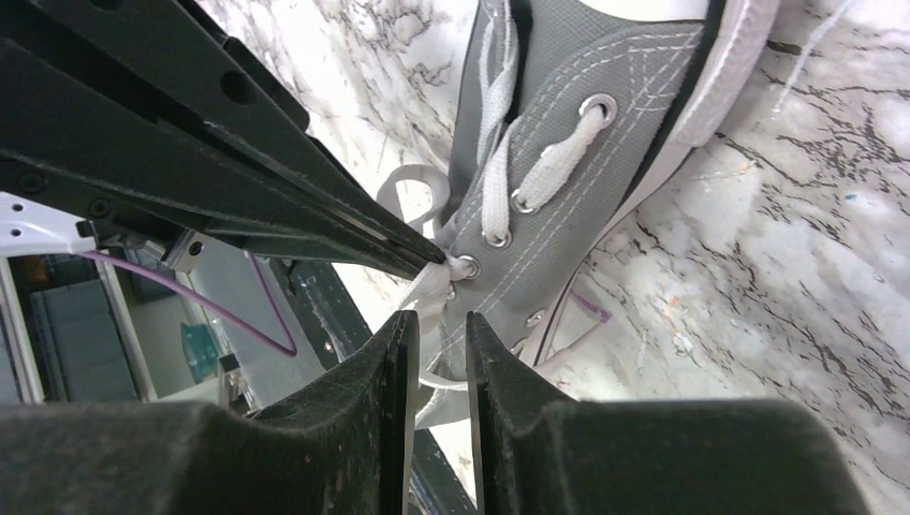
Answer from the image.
**how far is the shoe at (x=601, y=161) away from the gripper tips**
Looks like 0.068m.

